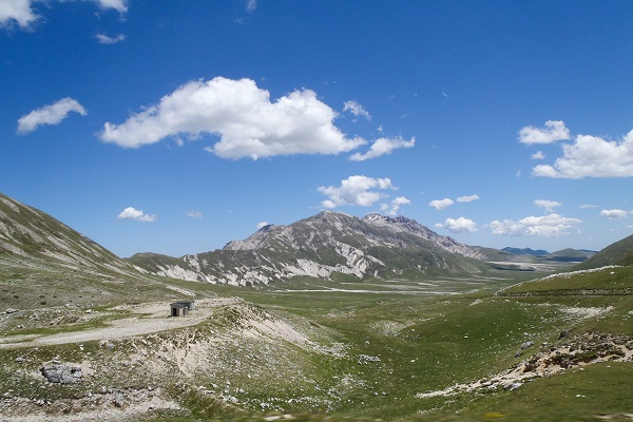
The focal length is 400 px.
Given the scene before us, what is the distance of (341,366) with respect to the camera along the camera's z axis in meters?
51.3

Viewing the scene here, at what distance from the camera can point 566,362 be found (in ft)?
118

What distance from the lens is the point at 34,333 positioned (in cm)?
4716

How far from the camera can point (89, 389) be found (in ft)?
111

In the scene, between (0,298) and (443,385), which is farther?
(0,298)

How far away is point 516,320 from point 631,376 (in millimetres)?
51790

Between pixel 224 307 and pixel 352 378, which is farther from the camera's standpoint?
pixel 224 307

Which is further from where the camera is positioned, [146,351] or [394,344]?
[394,344]

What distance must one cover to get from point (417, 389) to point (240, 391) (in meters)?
18.7

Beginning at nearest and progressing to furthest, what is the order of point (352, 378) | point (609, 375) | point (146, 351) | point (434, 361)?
1. point (609, 375)
2. point (146, 351)
3. point (352, 378)
4. point (434, 361)

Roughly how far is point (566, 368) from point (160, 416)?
34138 millimetres

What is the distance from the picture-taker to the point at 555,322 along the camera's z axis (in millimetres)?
72250

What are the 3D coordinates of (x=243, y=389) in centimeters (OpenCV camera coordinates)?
(-678, 1654, 3712)

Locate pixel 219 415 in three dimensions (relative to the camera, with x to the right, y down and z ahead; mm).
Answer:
(-7578, 16025, 31516)

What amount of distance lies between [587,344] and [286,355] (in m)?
32.2

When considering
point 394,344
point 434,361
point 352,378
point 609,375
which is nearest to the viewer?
point 609,375

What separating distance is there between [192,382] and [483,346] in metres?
47.6

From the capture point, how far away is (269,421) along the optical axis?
1634 centimetres

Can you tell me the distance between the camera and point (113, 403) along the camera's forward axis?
109ft

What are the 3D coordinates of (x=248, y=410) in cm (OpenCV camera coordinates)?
(-551, 1618, 3250)

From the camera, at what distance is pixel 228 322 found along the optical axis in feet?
172

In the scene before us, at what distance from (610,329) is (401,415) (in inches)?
1180

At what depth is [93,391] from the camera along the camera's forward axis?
1326 inches
